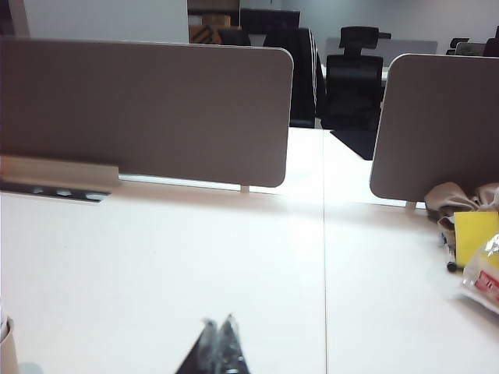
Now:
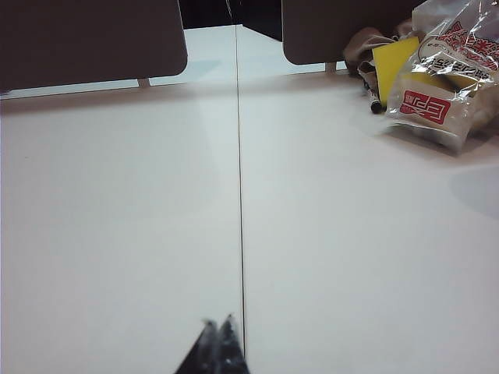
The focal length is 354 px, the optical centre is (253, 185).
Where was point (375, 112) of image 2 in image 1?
[450, 271]
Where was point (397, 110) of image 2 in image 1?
[472, 283]
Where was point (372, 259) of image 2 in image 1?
out of view
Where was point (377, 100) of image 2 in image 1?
[454, 260]
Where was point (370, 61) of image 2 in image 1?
[450, 218]
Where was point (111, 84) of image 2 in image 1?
[218, 182]
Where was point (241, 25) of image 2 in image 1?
[328, 131]
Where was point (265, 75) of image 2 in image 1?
[349, 200]
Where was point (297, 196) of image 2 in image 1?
[374, 354]
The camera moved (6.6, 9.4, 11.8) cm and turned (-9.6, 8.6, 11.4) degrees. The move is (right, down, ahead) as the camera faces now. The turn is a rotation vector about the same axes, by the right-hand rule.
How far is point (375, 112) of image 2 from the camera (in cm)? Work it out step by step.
Match in image 1: (450, 271)
Lens distortion: small
Without the rotation = (450, 271) rotated by (9.6, -8.6, -11.4) degrees = (389, 175)
Parallax in y = 175 - 112 = 63 px
Pixels from centre = 175 - 185 = -10 px
Depth = (focal length · move down - pixels from centre · move ahead) / parallax = (354 · 9.4 - (-10) · 11.8) / 63 = (3327.6 - (-118)) / 63 = 3445.6 / 63 = 54.7 cm
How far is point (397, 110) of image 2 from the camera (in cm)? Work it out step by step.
Match in image 1: (472, 283)
Lens distortion: small
Without the rotation = (472, 283) rotated by (9.6, -8.6, -11.4) degrees = (409, 181)
Parallax in y = 181 - 110 = 71 px
Pixels from centre = 181 - 185 = -4 px
Depth = (focal length · move down - pixels from centre · move ahead) / parallax = (354 · 9.4 - (-4) · 11.8) / 71 = (3327.6 - (-47.2)) / 71 = 3374.8 / 71 = 47.5 cm
